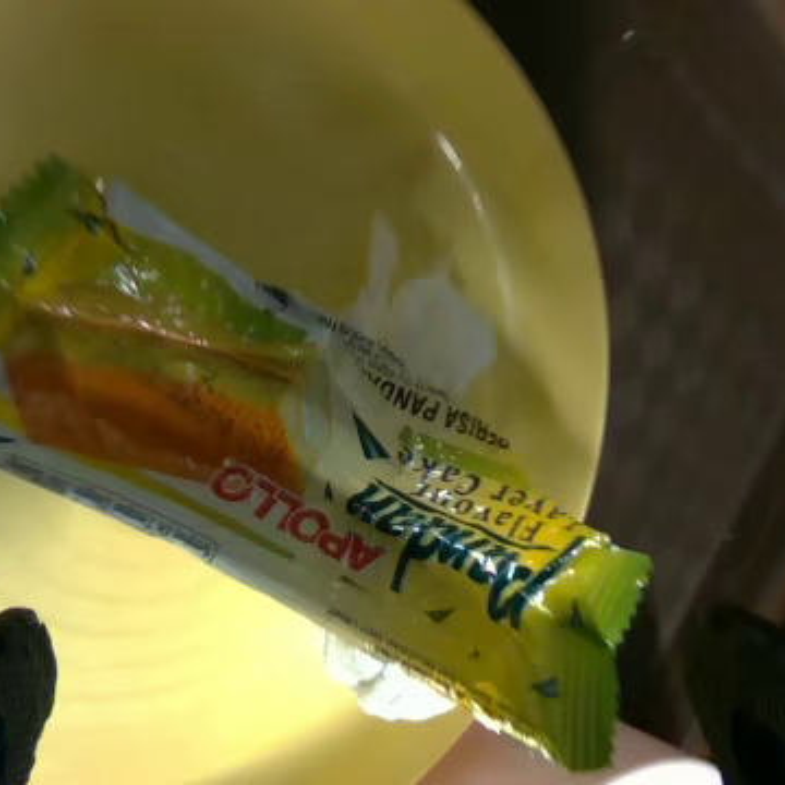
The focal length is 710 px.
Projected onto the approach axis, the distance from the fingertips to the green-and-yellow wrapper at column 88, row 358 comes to 0.031 meters.
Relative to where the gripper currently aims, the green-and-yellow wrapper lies 0.042 meters to the left and 0.028 meters up.
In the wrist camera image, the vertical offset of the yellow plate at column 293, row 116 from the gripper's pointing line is 0.061 meters up.
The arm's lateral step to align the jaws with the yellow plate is 0.012 meters to the left.
